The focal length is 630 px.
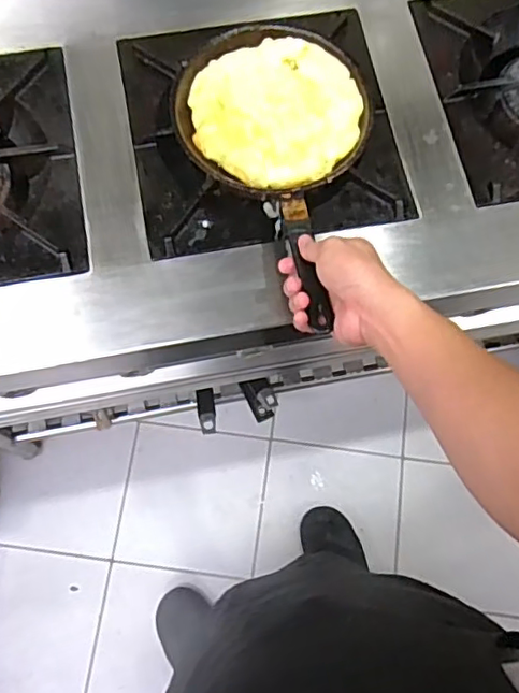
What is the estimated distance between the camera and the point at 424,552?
54.30 inches

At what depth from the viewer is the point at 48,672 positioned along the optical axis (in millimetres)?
1312

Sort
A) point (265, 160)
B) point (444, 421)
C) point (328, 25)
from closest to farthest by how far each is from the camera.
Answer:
point (444, 421) < point (265, 160) < point (328, 25)

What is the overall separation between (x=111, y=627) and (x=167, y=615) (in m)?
0.118

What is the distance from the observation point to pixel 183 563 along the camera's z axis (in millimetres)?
1380

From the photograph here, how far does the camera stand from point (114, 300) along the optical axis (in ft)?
2.222

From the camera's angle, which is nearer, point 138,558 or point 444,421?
point 444,421

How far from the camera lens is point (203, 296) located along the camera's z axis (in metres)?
0.676

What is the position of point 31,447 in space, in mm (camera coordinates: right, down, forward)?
(-501, 222, 1401)

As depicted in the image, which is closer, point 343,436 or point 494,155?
point 494,155

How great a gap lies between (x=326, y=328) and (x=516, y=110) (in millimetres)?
431

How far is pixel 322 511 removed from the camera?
4.619 feet

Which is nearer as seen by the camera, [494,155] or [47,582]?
[494,155]

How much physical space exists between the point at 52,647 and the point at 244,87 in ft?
3.871

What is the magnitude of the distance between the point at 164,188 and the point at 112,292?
0.435 ft

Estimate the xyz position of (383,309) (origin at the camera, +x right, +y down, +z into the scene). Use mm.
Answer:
(97, -29, 493)

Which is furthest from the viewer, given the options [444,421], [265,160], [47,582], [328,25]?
[47,582]

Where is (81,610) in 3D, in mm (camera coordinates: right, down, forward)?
(-376, 557, 1346)

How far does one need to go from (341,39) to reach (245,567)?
1059 millimetres

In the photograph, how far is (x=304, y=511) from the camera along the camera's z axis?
1408 mm

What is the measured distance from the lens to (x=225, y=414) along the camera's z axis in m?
1.443

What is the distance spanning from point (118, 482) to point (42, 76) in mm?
914

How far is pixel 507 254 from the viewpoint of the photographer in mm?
1268
